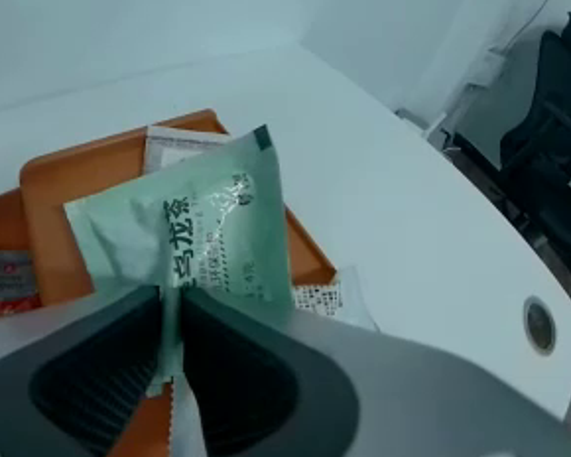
> Please tell me whether the green packet located at (x=195, y=217) or the spot at pixel (x=4, y=144) is farther from the camera.
The spot at pixel (x=4, y=144)
> Please tell me whether the spot at pixel (x=319, y=67) or the spot at pixel (x=16, y=71) is farther from the camera.
The spot at pixel (x=319, y=67)
> Please tell me whether the spot at pixel (x=150, y=134) or the spot at pixel (x=420, y=83) is farther from the camera.
The spot at pixel (x=420, y=83)
> Please tell me whether the spot at pixel (x=193, y=38) or the spot at pixel (x=58, y=284) is farther from the camera.
The spot at pixel (x=193, y=38)
